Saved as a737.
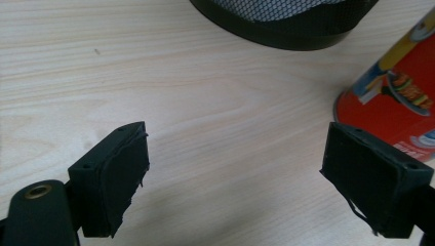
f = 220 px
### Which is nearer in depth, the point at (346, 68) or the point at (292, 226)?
point at (292, 226)

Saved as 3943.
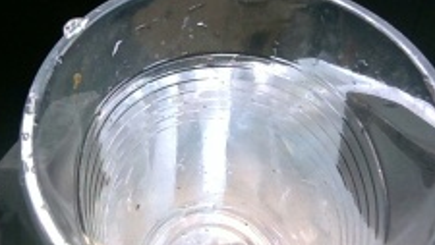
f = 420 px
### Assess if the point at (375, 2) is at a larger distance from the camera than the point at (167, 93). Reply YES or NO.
YES

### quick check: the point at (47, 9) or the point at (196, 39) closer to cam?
point at (196, 39)

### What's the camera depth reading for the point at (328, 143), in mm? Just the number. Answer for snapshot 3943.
122

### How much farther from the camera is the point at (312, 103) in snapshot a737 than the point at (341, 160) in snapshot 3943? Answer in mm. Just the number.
52

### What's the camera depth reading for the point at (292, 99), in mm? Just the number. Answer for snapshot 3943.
128

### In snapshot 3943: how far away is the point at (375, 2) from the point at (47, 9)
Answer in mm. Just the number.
1121

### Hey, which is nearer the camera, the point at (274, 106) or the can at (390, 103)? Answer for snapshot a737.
can at (390, 103)

